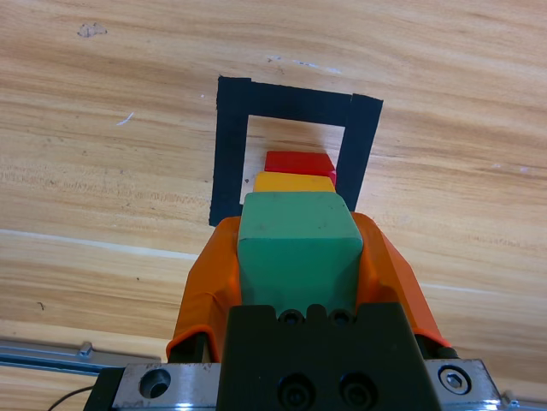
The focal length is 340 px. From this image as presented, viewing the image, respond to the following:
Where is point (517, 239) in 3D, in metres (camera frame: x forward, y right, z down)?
(0.246, 0.181, 0.023)

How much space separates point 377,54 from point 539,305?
24.1 cm

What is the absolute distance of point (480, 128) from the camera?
21.4 cm

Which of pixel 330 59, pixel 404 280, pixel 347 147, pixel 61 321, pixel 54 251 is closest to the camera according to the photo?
pixel 404 280

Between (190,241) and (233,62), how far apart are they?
5.15 inches

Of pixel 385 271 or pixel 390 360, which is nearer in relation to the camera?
pixel 390 360

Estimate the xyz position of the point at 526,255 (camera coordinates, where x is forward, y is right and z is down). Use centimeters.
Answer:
(25.2, 19.2, 3.6)

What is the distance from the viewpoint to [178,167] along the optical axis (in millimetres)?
230

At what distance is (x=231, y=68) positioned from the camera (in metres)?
0.203

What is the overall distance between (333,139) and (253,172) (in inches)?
2.27

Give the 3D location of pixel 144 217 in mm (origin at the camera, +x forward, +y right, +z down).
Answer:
(246, -94, 7)

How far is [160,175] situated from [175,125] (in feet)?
0.124

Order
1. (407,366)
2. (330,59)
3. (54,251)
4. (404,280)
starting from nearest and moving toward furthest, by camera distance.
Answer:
(407,366)
(404,280)
(330,59)
(54,251)

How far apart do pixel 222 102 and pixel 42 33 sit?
11.3 cm

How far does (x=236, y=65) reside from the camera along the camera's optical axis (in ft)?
0.664

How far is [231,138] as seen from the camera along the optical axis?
0.724ft

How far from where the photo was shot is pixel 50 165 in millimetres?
232

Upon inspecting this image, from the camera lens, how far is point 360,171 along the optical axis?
228 mm

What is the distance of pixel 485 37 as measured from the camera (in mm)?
192

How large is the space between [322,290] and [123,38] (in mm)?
186

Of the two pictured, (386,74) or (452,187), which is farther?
(452,187)

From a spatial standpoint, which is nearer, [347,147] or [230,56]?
[230,56]

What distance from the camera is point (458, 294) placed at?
0.879 feet
